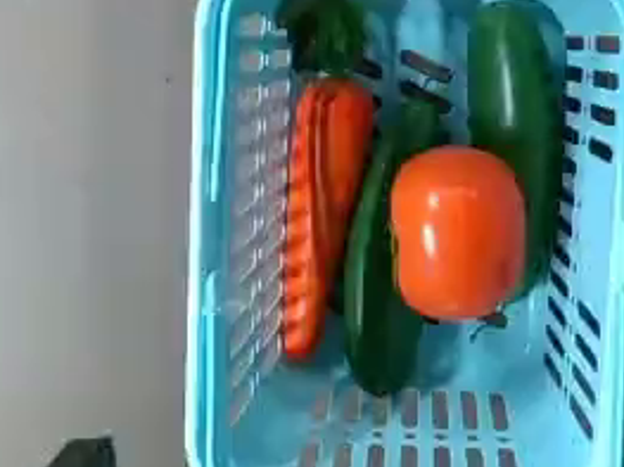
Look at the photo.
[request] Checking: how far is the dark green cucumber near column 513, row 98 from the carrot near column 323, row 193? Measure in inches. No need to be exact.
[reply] 5 inches.
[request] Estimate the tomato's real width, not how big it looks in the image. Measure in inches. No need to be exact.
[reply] 3 inches.
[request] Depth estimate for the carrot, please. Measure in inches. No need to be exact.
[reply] 20 inches.
